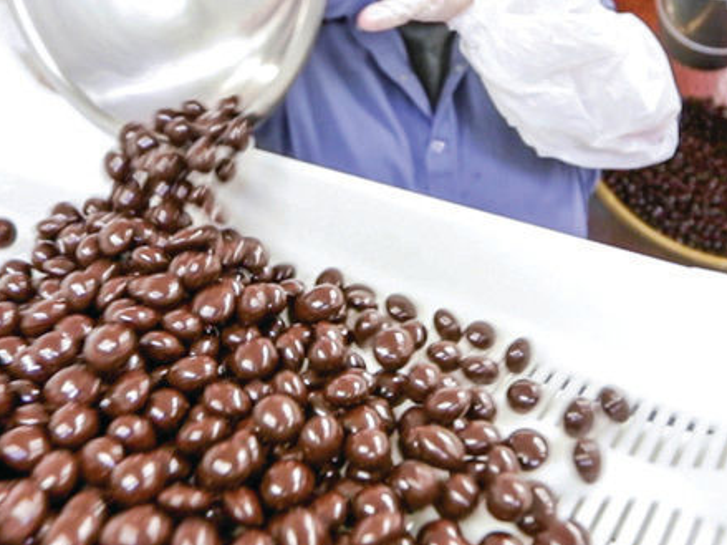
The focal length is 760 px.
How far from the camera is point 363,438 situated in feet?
1.91

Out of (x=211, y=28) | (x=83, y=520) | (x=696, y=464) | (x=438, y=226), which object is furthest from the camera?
(x=211, y=28)

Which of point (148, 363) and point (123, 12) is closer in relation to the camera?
point (148, 363)

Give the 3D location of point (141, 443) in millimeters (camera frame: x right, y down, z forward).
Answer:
(-164, 124, 571)

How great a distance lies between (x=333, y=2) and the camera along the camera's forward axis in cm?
112

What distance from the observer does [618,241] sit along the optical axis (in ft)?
4.79

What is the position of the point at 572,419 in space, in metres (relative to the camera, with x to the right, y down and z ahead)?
(0.16, 0.11, 0.62)

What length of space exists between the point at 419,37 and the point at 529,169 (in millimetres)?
271

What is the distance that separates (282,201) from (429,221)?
0.19 meters

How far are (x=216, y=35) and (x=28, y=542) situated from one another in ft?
2.23

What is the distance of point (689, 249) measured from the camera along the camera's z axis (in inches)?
54.7

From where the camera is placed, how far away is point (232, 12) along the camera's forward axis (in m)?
0.96

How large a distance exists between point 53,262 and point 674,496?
0.59 m

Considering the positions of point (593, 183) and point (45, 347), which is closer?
point (45, 347)

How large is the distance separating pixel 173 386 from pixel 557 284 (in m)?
0.35

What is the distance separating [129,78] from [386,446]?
0.67 meters

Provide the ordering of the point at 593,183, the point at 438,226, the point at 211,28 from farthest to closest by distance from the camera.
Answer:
the point at 593,183
the point at 211,28
the point at 438,226

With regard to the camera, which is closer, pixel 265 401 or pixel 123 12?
pixel 265 401

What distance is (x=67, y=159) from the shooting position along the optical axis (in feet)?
3.25

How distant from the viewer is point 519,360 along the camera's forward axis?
2.27ft

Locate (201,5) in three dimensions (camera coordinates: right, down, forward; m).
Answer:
(-0.22, -0.36, 0.99)

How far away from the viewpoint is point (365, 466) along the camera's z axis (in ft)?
1.90

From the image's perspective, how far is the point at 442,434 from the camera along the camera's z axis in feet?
1.92
